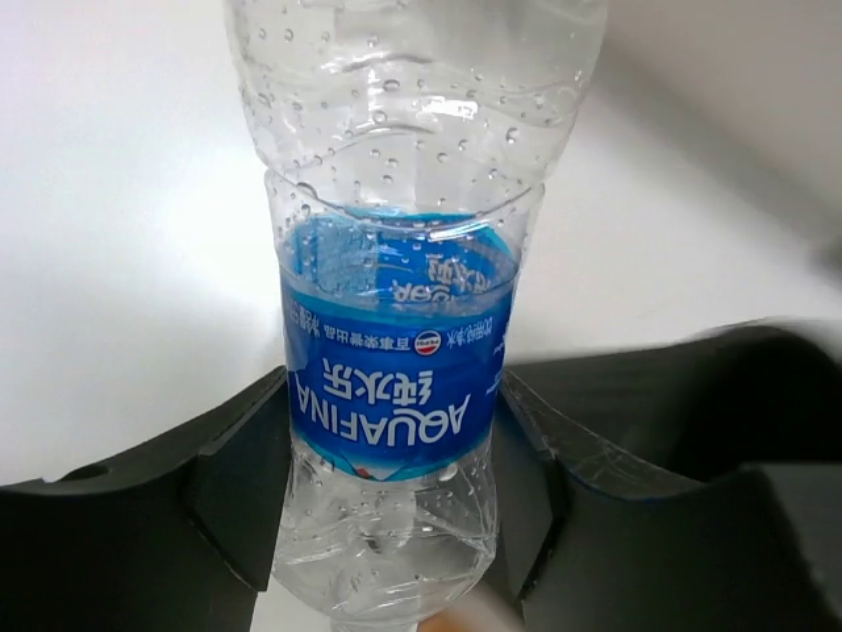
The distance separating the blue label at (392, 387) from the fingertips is 1.6 inches.
